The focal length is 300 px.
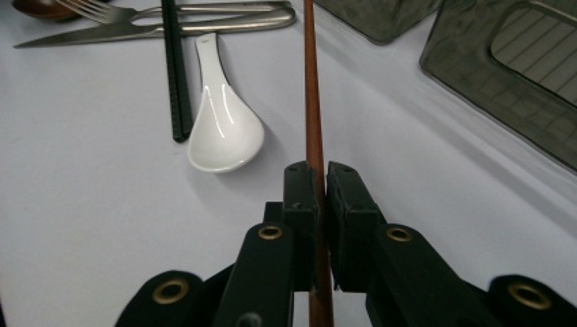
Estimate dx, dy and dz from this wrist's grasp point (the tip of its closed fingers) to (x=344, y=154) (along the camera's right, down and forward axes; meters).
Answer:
(0.023, -0.014, 0.054)

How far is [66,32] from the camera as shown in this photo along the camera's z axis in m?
0.245

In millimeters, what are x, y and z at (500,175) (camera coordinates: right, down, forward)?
(110, 5, 151)

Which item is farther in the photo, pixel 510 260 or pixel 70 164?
pixel 70 164

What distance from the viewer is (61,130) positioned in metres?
0.195

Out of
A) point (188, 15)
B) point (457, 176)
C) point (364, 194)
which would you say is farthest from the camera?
point (188, 15)

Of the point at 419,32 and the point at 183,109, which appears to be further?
the point at 419,32

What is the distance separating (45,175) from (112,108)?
0.187ft

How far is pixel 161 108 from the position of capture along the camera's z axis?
196mm

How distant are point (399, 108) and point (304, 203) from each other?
0.128m

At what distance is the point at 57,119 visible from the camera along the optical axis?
20.0 cm

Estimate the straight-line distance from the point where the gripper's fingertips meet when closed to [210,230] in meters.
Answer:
0.069

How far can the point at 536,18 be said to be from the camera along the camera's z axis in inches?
7.91

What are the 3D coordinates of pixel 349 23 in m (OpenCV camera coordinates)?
(0.045, -0.102, 0.214)

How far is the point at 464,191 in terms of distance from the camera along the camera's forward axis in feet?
0.490

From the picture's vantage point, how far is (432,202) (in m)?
0.148

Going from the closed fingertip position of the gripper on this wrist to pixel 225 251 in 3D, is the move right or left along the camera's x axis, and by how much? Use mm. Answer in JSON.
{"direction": "left", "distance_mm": 40}

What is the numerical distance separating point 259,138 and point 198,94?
0.233 feet

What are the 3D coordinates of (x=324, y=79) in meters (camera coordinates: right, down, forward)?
(0.024, -0.056, 0.194)

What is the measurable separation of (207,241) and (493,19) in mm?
175

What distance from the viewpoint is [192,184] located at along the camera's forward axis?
0.546ft

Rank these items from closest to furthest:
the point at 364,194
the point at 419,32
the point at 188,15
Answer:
1. the point at 364,194
2. the point at 419,32
3. the point at 188,15

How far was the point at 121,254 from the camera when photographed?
15.1 cm

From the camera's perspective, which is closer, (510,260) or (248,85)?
(510,260)

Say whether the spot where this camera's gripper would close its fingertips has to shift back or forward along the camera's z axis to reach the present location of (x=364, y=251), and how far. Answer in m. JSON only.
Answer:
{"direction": "back", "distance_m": 0.039}

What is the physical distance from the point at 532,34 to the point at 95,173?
0.964 ft
